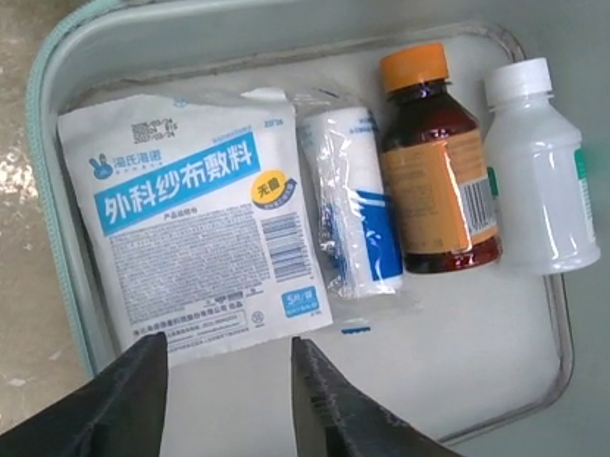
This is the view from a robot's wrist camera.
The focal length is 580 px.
Input: From this vantage point, how far off is the white bottle seen at (532, 144) in millimeters? Format: JSON
Output: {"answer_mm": 259}
Input: How much reach is still needed along the approach axis to get level with the white packet seen at (188, 190) in millimeters? Format: JSON
Output: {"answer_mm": 95}
Input: How much do the fingers need to go left or right to get in line with the brown bottle seen at (431, 146) in millimeters? Format: JSON Use signs: + is left.
Output: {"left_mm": -81}
Input: For the next grasp on the white packet seen at (188, 190), shift left or shift right? Format: JSON
Output: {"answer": "left"}
Input: In image terms, is the white bottle seen at (532, 144) left of the end effector? Format: JSON
Output: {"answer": false}
Input: Along the approach direction, how far is the brown bottle seen at (431, 146) past the fingertips in millimeters? Format: JSON
Output: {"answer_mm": 113}
